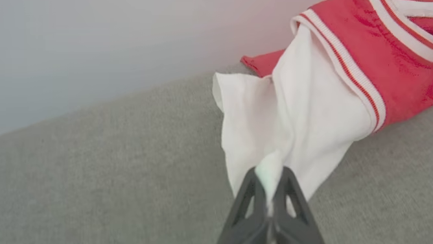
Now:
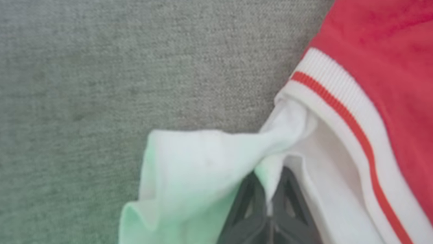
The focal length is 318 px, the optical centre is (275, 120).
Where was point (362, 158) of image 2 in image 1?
out of view
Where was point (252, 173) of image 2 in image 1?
moved
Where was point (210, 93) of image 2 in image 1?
out of view
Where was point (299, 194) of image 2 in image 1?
on the gripper
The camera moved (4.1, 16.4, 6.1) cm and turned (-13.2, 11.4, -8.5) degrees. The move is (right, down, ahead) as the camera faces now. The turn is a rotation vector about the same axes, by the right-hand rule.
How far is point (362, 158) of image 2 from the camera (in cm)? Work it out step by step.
Same point in image 1: out of view, so can't triangulate
Depth by eye ≈ 9.6 cm
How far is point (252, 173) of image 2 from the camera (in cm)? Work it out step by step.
Same point in image 1: it moved, so can't triangulate
Depth by eye ≈ 8.8 cm
